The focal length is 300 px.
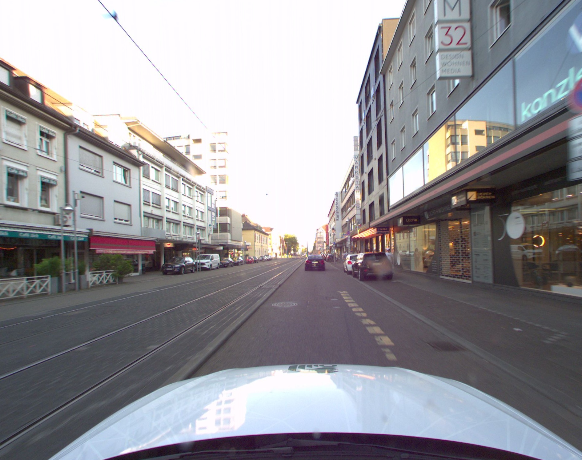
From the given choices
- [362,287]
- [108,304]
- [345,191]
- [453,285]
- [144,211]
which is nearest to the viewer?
[108,304]

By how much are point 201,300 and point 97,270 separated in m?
14.1

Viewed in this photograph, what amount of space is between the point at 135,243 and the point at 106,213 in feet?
10.3

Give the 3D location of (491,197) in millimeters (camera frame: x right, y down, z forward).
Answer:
(6636, -1061, 9528)

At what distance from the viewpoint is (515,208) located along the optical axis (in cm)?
1043

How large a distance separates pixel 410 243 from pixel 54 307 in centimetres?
1857

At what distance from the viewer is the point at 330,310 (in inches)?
309

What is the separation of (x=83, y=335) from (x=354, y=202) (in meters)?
41.8

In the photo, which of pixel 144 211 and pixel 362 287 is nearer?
pixel 362 287

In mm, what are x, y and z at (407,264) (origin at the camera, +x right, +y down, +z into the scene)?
(9075, 2644, 22361)

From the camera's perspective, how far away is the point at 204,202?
158 feet

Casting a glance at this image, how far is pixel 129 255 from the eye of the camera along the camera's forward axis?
28.8m

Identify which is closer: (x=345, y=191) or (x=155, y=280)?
(x=155, y=280)

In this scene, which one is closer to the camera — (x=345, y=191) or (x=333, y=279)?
(x=333, y=279)

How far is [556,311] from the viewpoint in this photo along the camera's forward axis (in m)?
6.14

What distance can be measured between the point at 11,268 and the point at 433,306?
25.3 m

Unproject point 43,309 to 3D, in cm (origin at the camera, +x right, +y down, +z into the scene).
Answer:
(-822, 266, 1036)

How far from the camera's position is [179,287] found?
15.2 meters

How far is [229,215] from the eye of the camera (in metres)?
62.6

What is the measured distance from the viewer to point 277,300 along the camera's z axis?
32.3ft

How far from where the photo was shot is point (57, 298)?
13.9 m

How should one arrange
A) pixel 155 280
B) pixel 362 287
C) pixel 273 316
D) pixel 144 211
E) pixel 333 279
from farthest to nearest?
pixel 144 211, pixel 155 280, pixel 333 279, pixel 362 287, pixel 273 316

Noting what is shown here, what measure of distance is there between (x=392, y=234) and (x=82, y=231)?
21.9 m
